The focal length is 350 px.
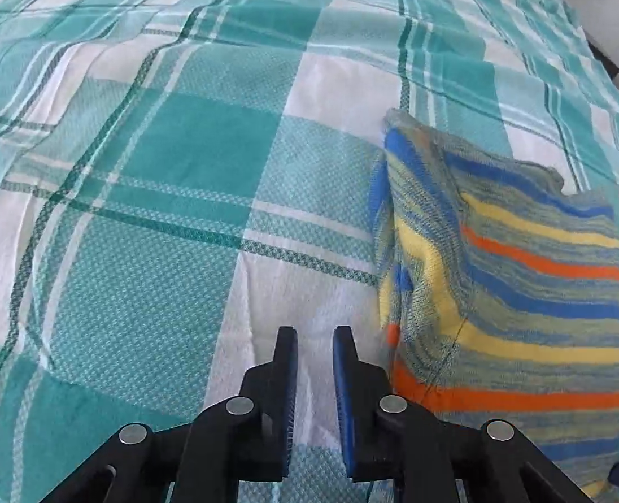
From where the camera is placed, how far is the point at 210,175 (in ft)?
0.538

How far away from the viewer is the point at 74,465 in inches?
3.68

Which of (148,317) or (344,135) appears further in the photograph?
(344,135)

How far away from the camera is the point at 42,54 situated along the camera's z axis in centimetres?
16.6

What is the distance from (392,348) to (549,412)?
100mm

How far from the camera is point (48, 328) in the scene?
0.114 metres

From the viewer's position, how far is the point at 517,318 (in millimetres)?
155

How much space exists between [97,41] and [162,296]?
20.4cm

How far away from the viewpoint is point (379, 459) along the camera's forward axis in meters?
0.067

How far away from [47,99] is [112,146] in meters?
0.075

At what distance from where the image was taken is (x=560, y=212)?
0.195m

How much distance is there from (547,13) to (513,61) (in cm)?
84.1

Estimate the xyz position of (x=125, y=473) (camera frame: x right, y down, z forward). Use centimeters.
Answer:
(-3.7, 4.5, 5.3)

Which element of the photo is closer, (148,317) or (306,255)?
(148,317)

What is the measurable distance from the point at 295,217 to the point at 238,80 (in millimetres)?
105

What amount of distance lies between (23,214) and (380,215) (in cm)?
17.9

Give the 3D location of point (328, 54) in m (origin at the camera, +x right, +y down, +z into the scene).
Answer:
(0.014, -0.147, 0.231)

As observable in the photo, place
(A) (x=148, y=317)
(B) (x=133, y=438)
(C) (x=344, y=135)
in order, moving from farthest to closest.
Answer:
(C) (x=344, y=135)
(A) (x=148, y=317)
(B) (x=133, y=438)

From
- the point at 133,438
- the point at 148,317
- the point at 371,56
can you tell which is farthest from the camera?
the point at 371,56

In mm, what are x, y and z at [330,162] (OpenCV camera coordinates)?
(11, -48, 184)

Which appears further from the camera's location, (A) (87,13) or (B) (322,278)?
(A) (87,13)

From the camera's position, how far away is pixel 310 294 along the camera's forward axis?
0.484ft

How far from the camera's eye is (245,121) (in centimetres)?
18.5
